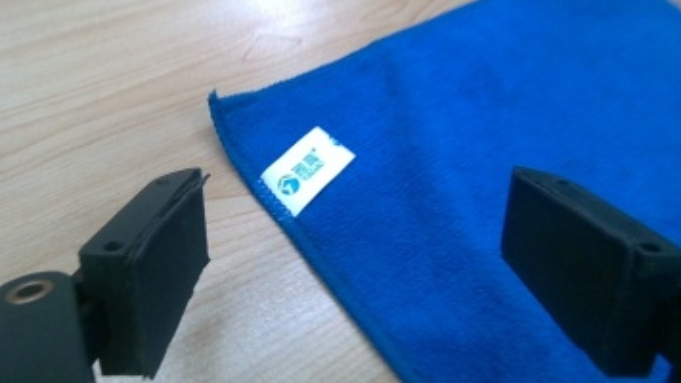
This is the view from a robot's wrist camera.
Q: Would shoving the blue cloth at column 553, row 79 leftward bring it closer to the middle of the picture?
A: Yes
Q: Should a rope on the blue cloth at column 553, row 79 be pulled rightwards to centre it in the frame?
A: No
